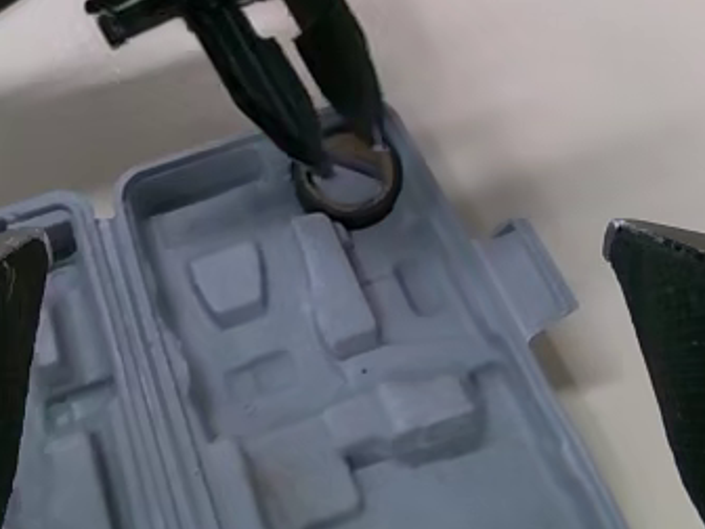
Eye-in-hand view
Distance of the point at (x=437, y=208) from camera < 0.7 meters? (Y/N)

Y

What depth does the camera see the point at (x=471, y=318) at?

Around 0.301 meters

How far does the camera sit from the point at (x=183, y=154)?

Around 0.320 meters

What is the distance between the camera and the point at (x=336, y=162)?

Around 0.331 meters

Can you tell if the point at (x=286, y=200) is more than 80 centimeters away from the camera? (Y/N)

N

